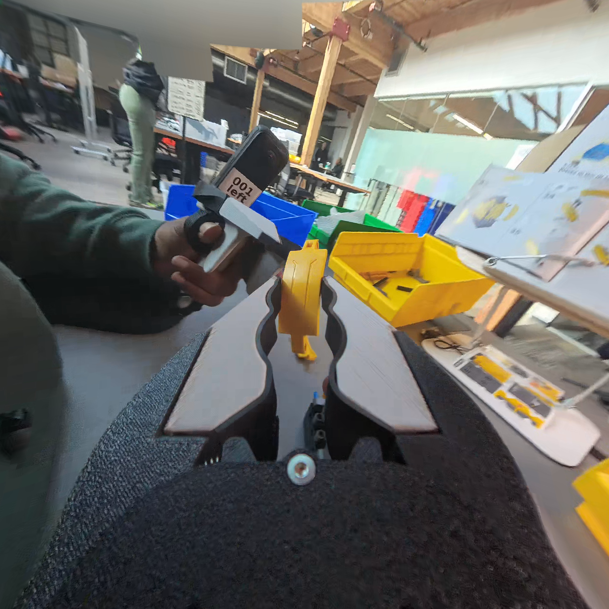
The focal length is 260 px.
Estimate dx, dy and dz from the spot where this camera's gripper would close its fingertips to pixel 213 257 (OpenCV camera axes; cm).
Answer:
(-7.0, -2.2, 4.5)

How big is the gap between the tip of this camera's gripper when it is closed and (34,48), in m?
6.79

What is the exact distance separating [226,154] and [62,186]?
1699 mm

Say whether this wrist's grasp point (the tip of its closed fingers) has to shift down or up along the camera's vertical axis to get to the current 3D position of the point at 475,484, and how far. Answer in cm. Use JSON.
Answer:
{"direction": "down", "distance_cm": 5.2}

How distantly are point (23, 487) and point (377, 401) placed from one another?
20.3cm

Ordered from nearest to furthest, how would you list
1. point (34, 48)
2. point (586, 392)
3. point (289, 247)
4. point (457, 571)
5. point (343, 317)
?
point (457, 571), point (343, 317), point (289, 247), point (586, 392), point (34, 48)

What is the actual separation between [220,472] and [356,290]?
464 millimetres

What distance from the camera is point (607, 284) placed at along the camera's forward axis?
0.29 m

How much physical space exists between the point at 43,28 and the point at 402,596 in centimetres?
703.9

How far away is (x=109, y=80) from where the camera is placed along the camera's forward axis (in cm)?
441.9

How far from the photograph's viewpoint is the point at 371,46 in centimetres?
479.3

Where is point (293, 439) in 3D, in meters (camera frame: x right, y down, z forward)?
(-0.010, 0.122, 0.232)

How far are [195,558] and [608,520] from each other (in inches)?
13.96

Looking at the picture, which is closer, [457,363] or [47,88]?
[457,363]

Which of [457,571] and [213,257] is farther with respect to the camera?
[213,257]

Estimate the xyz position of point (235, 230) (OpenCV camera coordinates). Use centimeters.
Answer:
(-5.1, -5.4, 18.6)

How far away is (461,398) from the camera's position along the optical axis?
0.07 m

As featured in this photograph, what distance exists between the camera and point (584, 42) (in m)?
2.76

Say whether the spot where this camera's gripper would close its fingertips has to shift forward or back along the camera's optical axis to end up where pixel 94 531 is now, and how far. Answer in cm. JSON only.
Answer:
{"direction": "back", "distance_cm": 10.6}

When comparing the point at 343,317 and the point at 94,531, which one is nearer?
the point at 94,531

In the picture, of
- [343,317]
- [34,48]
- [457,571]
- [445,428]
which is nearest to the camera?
[457,571]

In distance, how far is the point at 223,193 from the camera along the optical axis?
19.0 centimetres

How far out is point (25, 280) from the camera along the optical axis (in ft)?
0.93

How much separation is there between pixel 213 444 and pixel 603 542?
37.2cm

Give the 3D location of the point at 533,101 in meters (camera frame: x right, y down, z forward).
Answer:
(3.021, -2.682, 3.373)

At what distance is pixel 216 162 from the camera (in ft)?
13.67

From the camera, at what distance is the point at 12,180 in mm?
257
